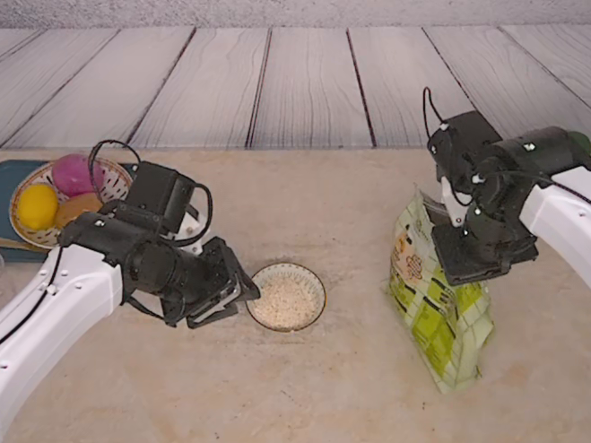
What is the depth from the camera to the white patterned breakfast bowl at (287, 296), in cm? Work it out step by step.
Edge pixels: (278, 331), (296, 262)
Actual size ≈ 10.6 cm
Size in pixels = √((296 - 278)² + (331 - 262)²) = 71 px
Focal length ≈ 680 px
Depth = focal length · actual size / size in pixels = 680 · 10.6 / 71 = 101.5 cm
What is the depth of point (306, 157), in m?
1.24
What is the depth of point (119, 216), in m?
0.68
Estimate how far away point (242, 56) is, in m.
1.12
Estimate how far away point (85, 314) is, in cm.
56.2
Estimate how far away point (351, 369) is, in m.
0.96
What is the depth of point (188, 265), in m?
0.72
